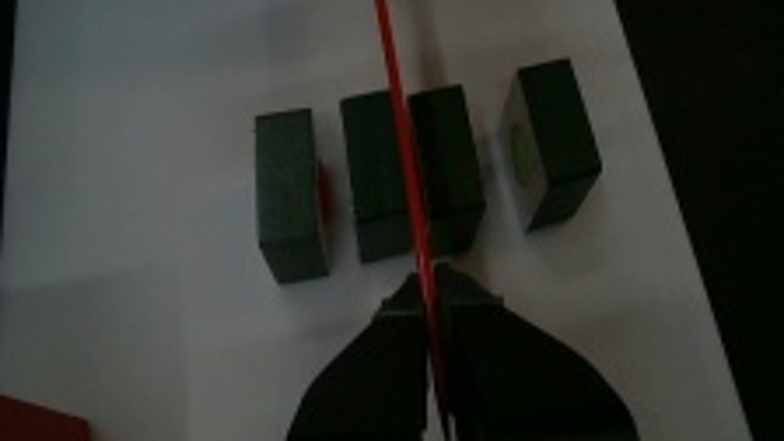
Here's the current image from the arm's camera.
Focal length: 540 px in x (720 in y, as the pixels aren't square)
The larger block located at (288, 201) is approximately 2 cm in width.
